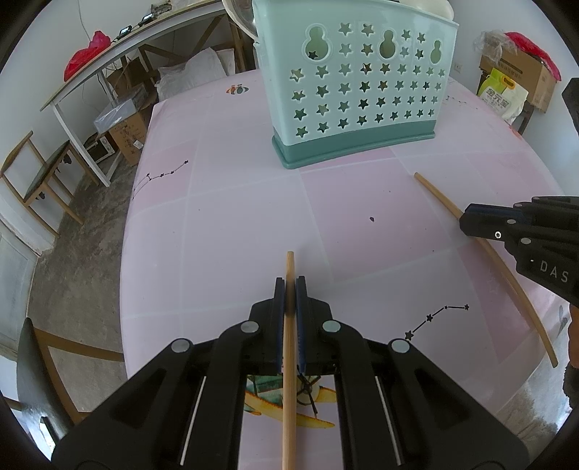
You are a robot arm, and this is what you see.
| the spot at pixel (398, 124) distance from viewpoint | 0.177 metres |
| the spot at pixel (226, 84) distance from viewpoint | 0.343 metres |
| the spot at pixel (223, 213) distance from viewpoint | 0.165 metres |
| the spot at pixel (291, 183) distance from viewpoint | 0.176 metres |
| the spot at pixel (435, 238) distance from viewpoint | 0.135 metres |
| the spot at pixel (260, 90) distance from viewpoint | 0.299 metres |
